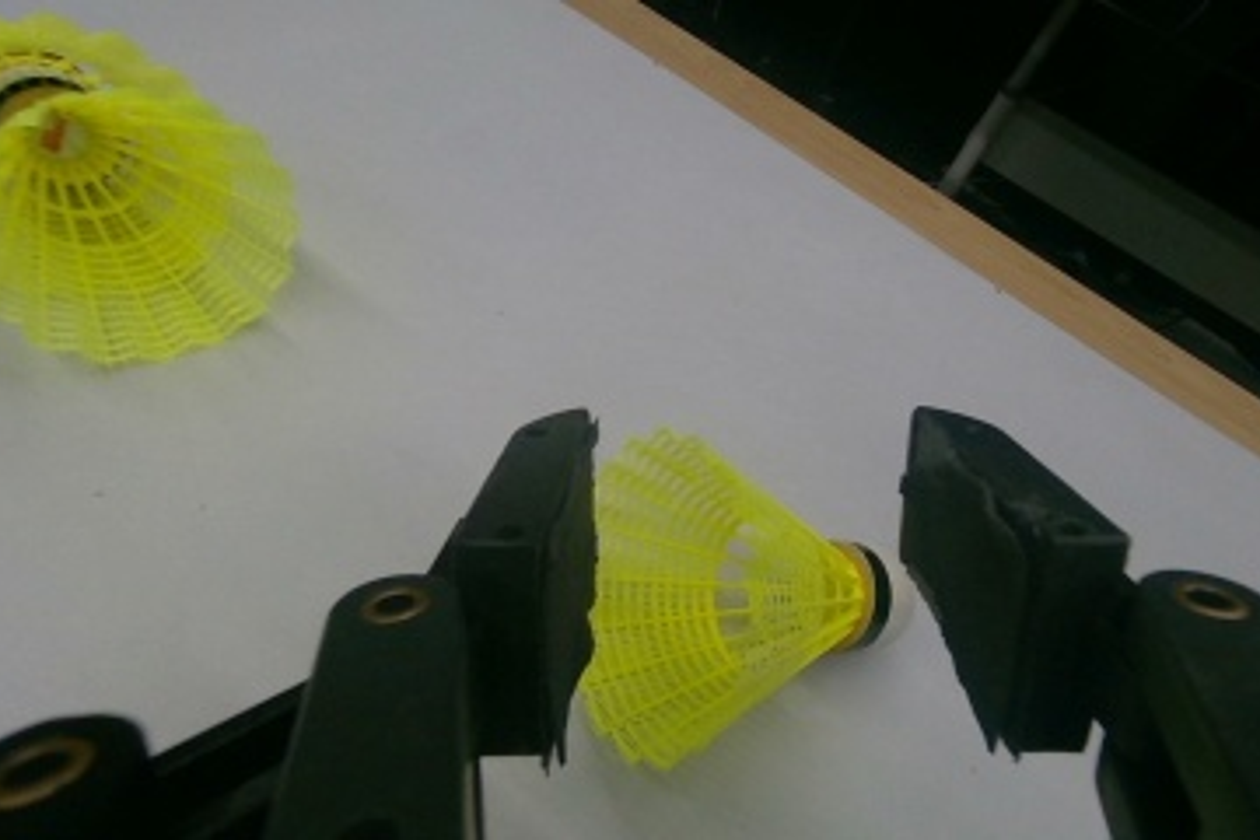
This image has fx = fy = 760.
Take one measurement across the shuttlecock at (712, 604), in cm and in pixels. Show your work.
Physical size ≈ 5.9 cm
Endpoints: (621, 457), (769, 695)
Apparent size = √((769 − 621)² + (695 − 457)²) = 280 px
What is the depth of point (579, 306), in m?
0.25
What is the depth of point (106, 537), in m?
0.16
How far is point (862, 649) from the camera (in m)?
0.18
